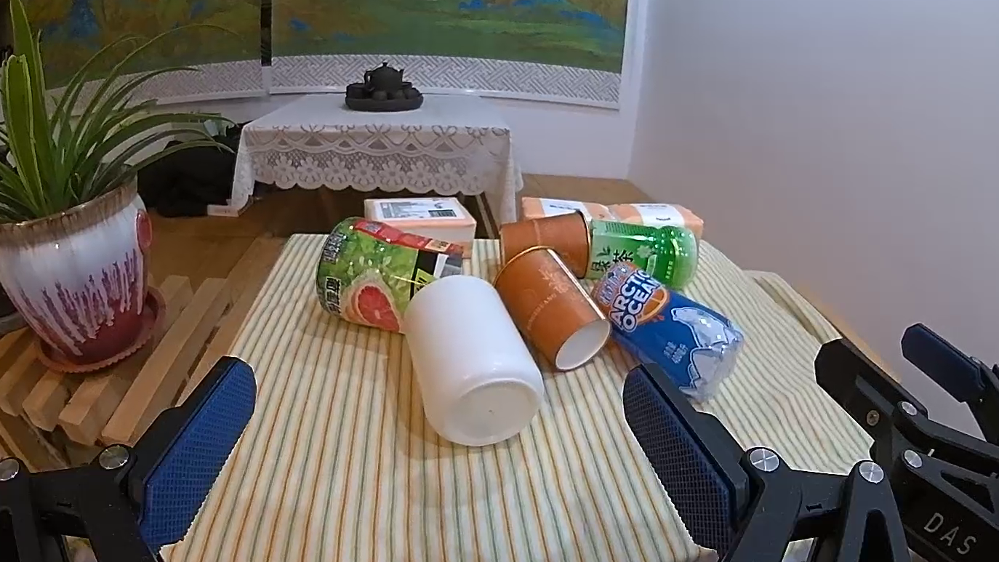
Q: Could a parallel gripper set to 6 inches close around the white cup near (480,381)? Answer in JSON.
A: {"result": true}
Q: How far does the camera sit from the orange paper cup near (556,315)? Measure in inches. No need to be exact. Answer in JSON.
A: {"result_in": 12}
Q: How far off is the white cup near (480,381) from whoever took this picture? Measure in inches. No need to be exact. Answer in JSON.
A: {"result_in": 9}
